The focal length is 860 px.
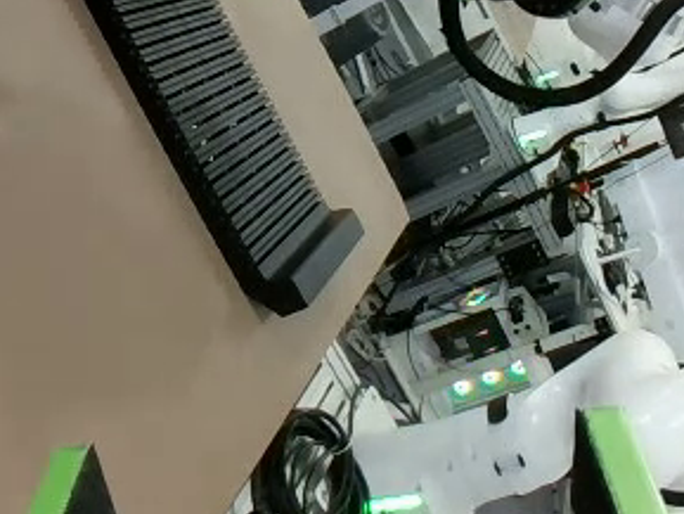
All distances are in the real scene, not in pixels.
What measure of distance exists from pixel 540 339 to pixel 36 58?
8.230 feet

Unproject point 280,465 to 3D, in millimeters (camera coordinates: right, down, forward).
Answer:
(-63, 219, 884)

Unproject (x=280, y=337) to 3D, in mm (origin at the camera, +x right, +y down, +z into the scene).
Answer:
(-54, 71, 754)

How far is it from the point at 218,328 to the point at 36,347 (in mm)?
196

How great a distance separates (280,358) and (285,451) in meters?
0.189

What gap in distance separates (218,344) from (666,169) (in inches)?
91.14

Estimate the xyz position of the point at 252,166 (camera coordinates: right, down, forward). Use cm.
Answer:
(-8.1, -8.1, 76.7)

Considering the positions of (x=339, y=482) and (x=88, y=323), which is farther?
(x=339, y=482)

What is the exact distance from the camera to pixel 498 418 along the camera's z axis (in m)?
0.940

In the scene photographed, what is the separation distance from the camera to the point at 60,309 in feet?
1.749

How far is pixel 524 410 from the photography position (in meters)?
0.937

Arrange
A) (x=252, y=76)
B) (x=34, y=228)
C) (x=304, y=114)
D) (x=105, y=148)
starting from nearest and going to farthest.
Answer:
(x=34, y=228) < (x=105, y=148) < (x=252, y=76) < (x=304, y=114)

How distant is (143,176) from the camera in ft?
2.154

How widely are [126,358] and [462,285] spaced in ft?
7.960

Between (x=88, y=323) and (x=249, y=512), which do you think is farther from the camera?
(x=249, y=512)

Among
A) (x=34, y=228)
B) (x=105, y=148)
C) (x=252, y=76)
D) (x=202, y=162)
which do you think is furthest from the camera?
(x=252, y=76)

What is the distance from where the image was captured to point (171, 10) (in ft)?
2.419

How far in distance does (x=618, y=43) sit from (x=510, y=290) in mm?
2116

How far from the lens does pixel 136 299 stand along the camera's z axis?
0.602 metres

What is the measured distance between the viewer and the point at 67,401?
510mm

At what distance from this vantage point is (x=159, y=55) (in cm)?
69.6

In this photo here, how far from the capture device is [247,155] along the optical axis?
2.519 feet

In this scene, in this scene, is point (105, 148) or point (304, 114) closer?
point (105, 148)
